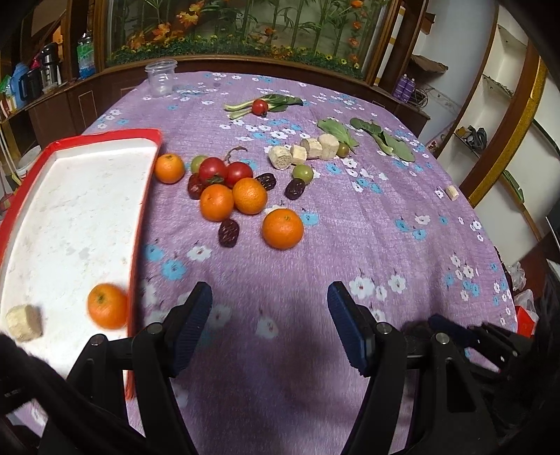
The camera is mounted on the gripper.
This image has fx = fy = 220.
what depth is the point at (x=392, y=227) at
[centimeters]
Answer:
24
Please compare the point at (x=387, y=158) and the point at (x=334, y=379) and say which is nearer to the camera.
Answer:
point at (x=334, y=379)
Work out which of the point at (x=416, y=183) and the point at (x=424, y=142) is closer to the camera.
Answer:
point at (x=416, y=183)
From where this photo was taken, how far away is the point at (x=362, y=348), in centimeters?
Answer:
7
